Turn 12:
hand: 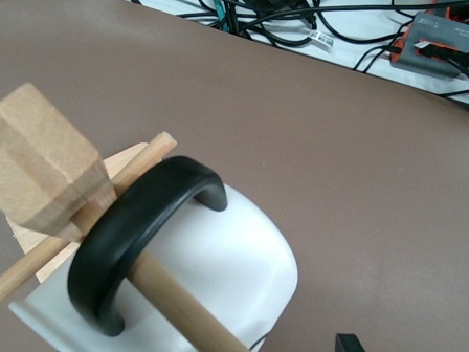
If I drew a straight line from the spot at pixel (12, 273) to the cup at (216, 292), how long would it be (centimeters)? 11.0 cm.
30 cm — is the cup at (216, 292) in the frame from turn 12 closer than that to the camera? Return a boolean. True
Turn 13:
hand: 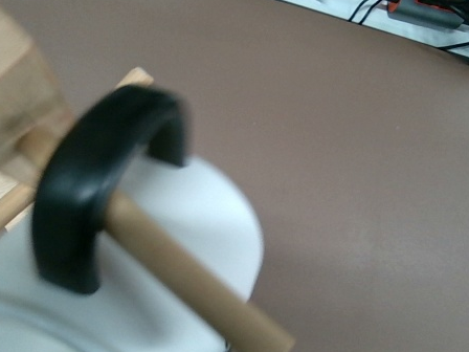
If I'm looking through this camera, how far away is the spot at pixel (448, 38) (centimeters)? 53.0 cm.
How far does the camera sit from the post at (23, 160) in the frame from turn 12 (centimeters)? 10.2 cm.
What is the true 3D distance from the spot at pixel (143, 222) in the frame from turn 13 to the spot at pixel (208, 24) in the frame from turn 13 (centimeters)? 39.6 cm.
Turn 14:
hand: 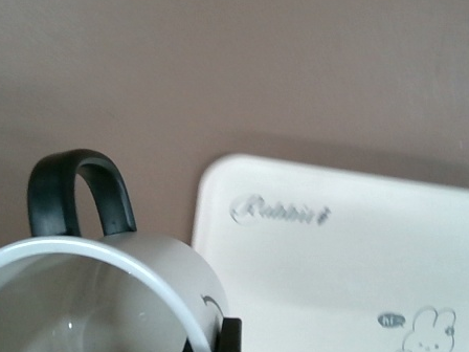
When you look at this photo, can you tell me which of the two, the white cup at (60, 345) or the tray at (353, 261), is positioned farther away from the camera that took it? The tray.
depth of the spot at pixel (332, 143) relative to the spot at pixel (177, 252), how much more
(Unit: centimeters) 19.1 cm.
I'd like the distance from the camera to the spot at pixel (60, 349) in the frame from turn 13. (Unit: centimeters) 14.5 cm.
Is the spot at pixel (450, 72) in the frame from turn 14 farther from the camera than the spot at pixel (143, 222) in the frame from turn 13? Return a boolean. True
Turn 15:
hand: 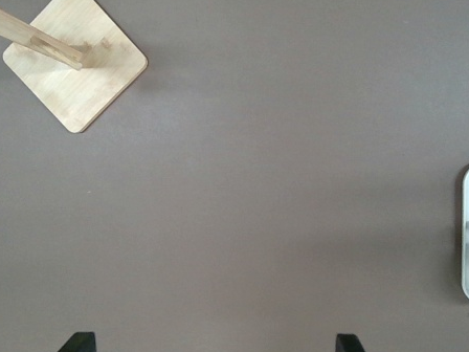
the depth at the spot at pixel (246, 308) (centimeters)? 63.2 cm.
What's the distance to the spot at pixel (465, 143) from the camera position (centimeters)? 59.6 cm.
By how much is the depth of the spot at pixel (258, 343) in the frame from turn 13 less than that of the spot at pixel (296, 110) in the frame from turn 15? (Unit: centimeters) 52.4 cm.
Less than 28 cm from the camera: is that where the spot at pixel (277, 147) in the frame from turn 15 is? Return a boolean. False
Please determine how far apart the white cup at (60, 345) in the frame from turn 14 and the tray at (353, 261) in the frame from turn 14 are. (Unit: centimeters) 26.7 cm.
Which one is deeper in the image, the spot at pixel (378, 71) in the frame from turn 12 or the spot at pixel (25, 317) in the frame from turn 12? The spot at pixel (378, 71) in the frame from turn 12.
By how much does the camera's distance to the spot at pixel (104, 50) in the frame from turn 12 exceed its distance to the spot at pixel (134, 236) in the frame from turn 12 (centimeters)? 35.4 cm.
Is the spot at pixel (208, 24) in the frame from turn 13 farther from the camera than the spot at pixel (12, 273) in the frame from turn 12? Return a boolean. True
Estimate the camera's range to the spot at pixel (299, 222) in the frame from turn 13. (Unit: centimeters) 44.3 cm.
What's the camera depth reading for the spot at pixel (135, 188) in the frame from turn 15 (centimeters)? 63.1 cm.
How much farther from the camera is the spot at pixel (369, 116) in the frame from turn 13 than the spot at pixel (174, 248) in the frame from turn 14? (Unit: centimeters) 32.2 cm.
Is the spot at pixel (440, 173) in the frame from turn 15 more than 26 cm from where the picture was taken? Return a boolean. True
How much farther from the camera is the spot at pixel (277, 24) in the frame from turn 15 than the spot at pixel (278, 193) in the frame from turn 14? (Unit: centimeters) 25.0 cm.
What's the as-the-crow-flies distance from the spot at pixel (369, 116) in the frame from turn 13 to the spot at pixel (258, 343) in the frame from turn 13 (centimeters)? 43.9 cm.
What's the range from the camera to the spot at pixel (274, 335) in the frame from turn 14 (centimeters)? 37.9 cm.
